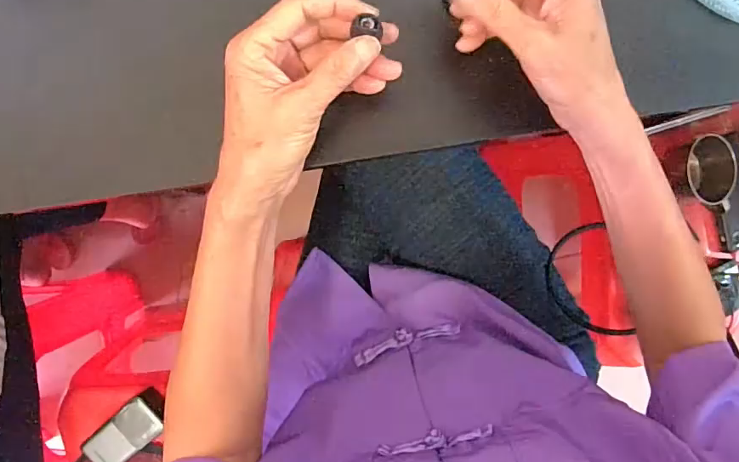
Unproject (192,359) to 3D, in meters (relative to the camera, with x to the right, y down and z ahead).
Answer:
(-0.107, 0.082, 0.302)

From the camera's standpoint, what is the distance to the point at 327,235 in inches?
19.01

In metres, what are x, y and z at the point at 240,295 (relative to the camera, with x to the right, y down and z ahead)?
(-0.075, 0.039, 0.299)

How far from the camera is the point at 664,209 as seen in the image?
27.3cm

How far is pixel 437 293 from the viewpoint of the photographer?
1.420 ft

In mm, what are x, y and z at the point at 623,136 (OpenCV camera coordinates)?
(137, -47, 252)

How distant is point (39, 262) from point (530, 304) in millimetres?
1000

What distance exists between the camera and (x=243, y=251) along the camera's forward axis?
0.284 metres

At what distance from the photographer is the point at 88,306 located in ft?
3.064

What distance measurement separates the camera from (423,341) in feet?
1.379

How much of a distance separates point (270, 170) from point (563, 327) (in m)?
0.318

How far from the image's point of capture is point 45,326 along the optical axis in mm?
844

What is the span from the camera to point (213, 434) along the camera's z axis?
0.318 m

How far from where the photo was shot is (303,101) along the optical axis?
25.3 centimetres

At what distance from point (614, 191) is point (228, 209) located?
21.7 centimetres
